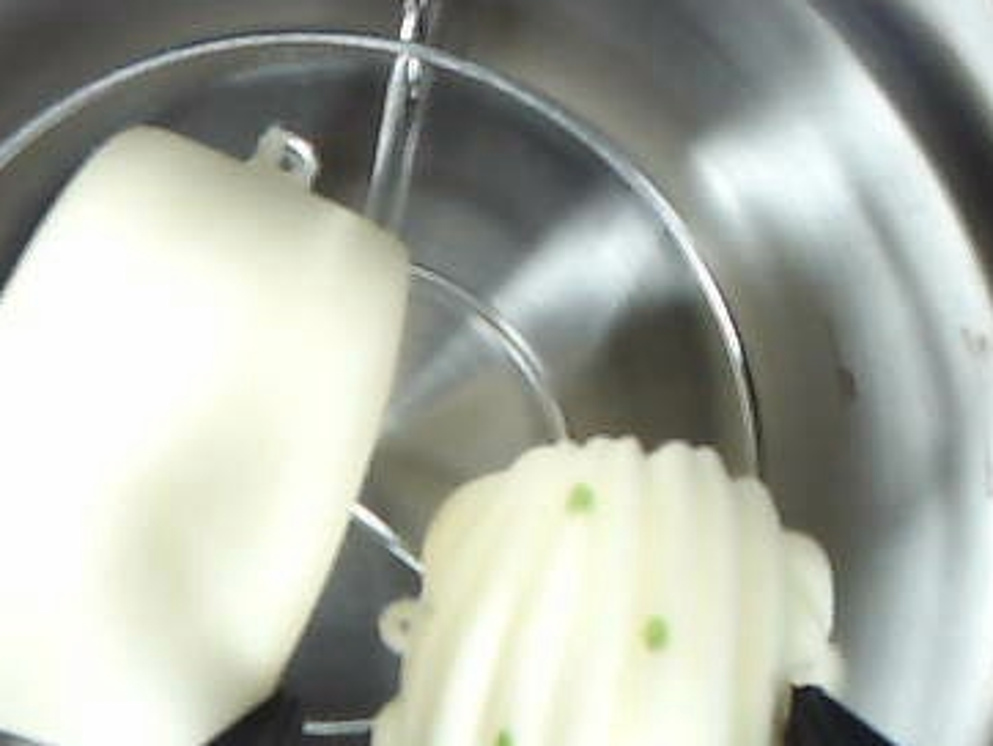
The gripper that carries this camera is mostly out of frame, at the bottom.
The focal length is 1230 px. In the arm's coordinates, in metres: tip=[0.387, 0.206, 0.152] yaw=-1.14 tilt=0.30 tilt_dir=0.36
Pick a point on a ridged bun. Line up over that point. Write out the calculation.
Ridged bun: pixel (547, 728)
Going straight down, the gripper lands at: (552, 727)
Offset right in the image ≈ 0.000 m
Offset up in the image ≈ -0.001 m
Image right, in the arm's axes = (cos(yaw), sin(yaw)) = (cos(-1.14), sin(-1.14)) = (0.418, -0.909)
Image up, in the arm's axes = (-sin(yaw), cos(yaw)) = (0.909, 0.418)
Move = offset right × image right + offset up × image up = 0.000 × (0.418, -0.909) + (-0.001) × (0.909, 0.418) = (-0.001, 0.000) m
Target = tip + move = (0.387, 0.206) + (-0.001, 0.000) = (0.386, 0.206) m
Length of the move = √((-0.001)² + 0.000²) = 0.001 m
Lined up already (within 0.02 m)? 0.001 < 0.02, so yes
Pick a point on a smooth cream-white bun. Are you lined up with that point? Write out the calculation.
Smooth cream-white bun: pixel (152, 453)
Going straight down, the gripper lands at: (552, 727)
Offset right in the image ≈ -0.037 m
Offset up in the image ≈ 0.028 m
Image right, in the arm's axes = (cos(yaw), sin(yaw)) = (cos(-1.14), sin(-1.14)) = (0.418, -0.909)
Image up, in the arm's axes = (-sin(yaw), cos(yaw)) = (0.909, 0.418)
Move = offset right × image right + offset up × image up = -0.037 × (0.418, -0.909) + 0.028 × (0.909, 0.418) = (0.010, 0.045) m
Target = tip + move = (0.387, 0.206) + (0.010, 0.045) = (0.397, 0.251) m
Length of the move = √(0.010² + 0.045²) = 0.046 m
Lined up (within 0.02 m)? 0.046 ≥ 0.02, so no
